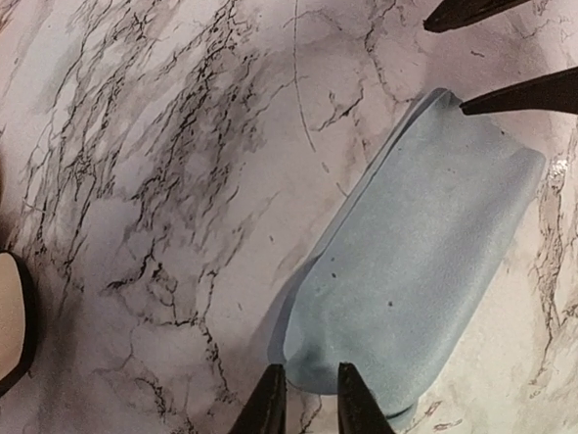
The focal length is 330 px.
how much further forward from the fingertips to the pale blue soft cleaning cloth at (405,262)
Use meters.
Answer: 0.039 m
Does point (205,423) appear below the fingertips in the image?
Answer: yes
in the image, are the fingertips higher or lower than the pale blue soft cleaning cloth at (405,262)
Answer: lower
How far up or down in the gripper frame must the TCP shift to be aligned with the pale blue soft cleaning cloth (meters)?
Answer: 0.017 m up
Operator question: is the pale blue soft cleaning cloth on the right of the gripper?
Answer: yes
